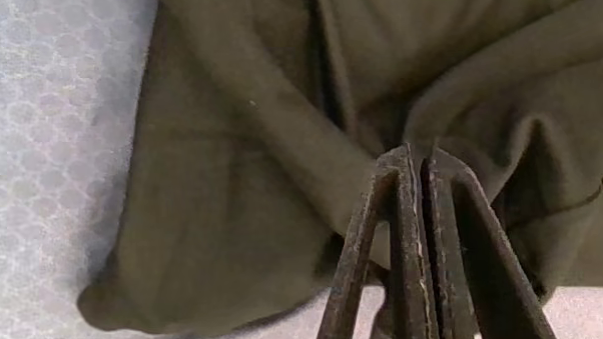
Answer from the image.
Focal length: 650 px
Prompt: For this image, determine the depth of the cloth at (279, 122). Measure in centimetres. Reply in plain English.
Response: Maybe 18.7 centimeters.

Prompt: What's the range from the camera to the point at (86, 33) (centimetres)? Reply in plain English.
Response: The point at (86, 33) sits about 20.5 centimeters away.

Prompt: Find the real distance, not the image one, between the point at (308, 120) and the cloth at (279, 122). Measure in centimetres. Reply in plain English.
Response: roughly 0.8 centimeters

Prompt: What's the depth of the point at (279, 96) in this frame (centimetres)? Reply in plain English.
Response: 18.6 centimeters or so.

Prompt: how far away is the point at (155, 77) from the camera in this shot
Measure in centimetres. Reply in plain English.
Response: 20.4 centimeters or so.

